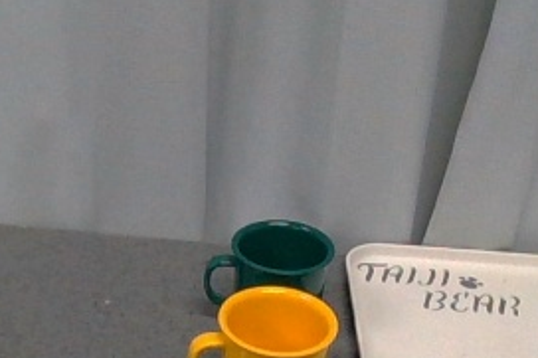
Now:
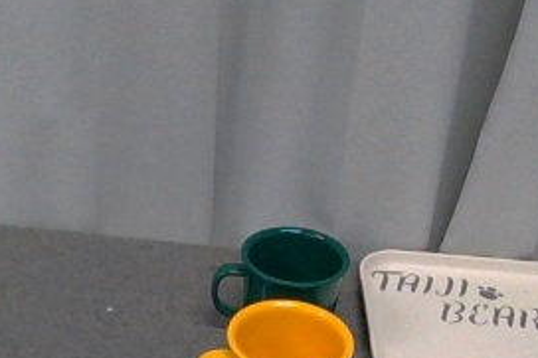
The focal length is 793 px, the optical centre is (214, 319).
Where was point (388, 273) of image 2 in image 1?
[373, 266]
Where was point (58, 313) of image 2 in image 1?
[58, 306]
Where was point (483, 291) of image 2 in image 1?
[464, 281]
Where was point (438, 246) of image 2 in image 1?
[420, 239]
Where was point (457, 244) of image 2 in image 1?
[439, 237]
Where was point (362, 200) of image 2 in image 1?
[347, 196]
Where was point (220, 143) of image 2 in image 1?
[211, 143]
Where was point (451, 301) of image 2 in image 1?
[434, 290]
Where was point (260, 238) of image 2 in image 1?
[249, 230]
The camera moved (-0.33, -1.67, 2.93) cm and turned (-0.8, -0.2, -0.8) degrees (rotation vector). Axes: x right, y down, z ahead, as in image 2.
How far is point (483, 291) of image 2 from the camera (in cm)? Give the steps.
Match in image 1: (464, 281)
Lens distortion: small
With the camera's turn undone = (464, 281) rotated by (0.8, 0.2, 0.8) degrees = (468, 273)
Parallax in y = 273 − 291 = -18 px
Pixels from centre = 273 − 319 = -46 px
Depth = (focal length × move down − pixels from centre × move ahead) ÷ parallax = (793 × (-1.67) − (-46) × 2.93) ÷ (-18) = (-1324.31 − (-134.78)) ÷ (-18) = -1189.53 ÷ (-18) = 66.1 cm
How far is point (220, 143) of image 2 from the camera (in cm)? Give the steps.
Match in image 1: (211, 143)
Lens distortion: small
With the camera's turn undone = (211, 143) rotated by (0.8, 0.2, 0.8) degrees = (216, 131)
Parallax in y = 131 − 143 = -12 px
Pixels from centre = 131 − 319 = -188 px
Depth = (focal length × move down − pixels from centre × move ahead) ÷ parallax = (793 × (-1.67) − (-188) × 2.93) ÷ (-12) = (-1324.31 − (-550.84)) ÷ (-12) = -773.47 ÷ (-12) = 64.5 cm
